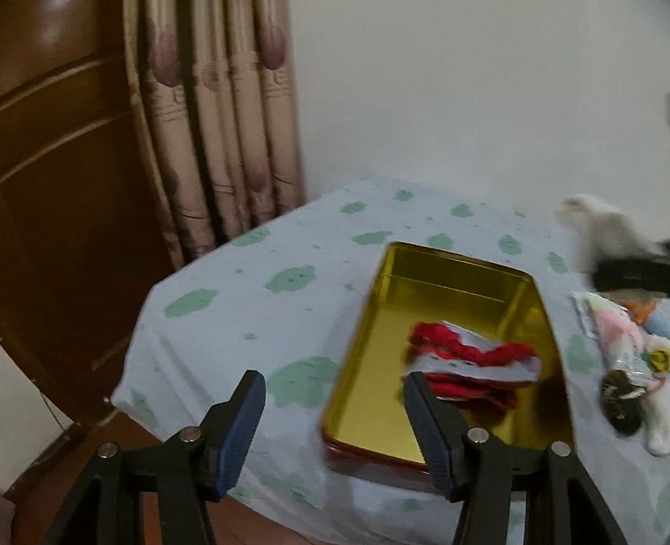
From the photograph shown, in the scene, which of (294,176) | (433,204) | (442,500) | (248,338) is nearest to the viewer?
(442,500)

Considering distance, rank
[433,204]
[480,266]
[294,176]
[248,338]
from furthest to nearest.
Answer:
[294,176]
[433,204]
[480,266]
[248,338]

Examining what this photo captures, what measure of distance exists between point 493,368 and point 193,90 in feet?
2.486

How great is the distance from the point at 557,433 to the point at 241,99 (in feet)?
2.746

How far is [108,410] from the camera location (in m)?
0.707

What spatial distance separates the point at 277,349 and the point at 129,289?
707 millimetres

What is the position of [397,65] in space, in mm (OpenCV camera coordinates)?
(138, -463, 533)

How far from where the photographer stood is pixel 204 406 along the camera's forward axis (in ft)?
0.854

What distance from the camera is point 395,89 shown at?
57.1 centimetres

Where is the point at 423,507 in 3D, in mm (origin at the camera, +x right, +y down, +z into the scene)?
(60, 154, 145)

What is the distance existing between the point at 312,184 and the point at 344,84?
32.6 cm

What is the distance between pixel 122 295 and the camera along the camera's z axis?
0.696 m

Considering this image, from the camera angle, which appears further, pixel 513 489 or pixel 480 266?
pixel 480 266

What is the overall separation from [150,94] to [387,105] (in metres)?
0.538

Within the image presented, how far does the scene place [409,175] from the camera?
0.672 m

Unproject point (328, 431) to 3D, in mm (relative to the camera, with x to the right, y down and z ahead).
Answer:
(-4, 92, 155)

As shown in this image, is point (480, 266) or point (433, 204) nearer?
point (480, 266)

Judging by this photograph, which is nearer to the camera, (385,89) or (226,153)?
(385,89)

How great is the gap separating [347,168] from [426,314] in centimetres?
57.1

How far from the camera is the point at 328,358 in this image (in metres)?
0.250

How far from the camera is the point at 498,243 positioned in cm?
44.0

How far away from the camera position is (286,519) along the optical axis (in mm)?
211

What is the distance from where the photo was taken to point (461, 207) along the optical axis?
1.807ft
